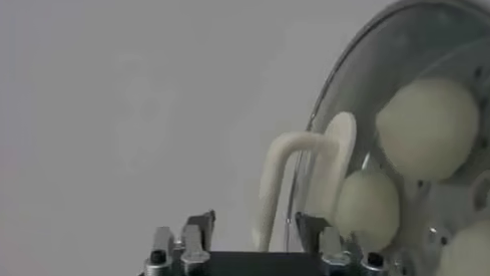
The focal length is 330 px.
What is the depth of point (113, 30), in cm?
52.5
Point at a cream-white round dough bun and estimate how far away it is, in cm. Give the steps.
Location: (427, 123)
Endpoints: (394, 166), (465, 88)
Size in the image = sqrt((465 - 394)^2 + (166 - 88)^2) = 105 px
Actual size ≈ 7.5 cm
Distance from the camera = focal length * actual size / size in the image = 330 * 7.5 / 105 = 23.6 cm
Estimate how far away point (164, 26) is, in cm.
52.5
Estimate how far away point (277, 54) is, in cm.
54.7
